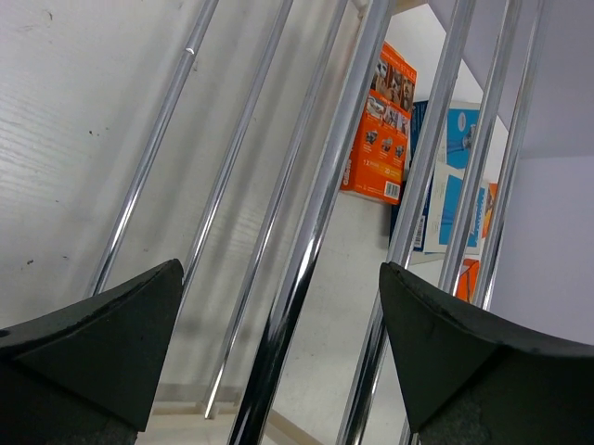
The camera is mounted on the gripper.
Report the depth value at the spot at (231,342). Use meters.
0.330 m
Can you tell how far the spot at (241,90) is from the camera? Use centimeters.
31.3 cm
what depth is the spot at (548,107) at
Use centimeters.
69.2 cm
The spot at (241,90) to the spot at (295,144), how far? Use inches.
3.0 in
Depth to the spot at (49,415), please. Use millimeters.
70 mm
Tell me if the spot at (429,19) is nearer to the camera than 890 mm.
yes
